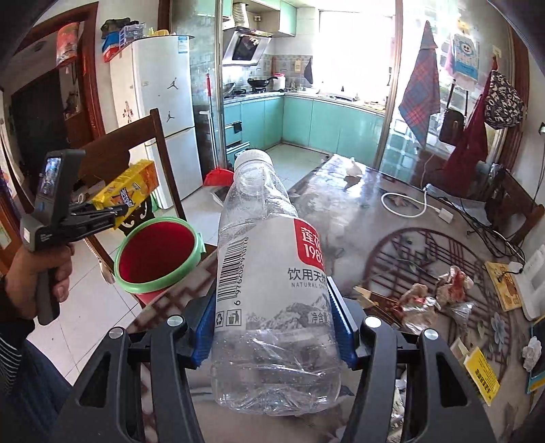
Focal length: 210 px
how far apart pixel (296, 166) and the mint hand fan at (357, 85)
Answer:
I don't see any mint hand fan in this image.
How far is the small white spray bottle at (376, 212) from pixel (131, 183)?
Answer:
I can't answer that: there isn't a small white spray bottle in the photo.
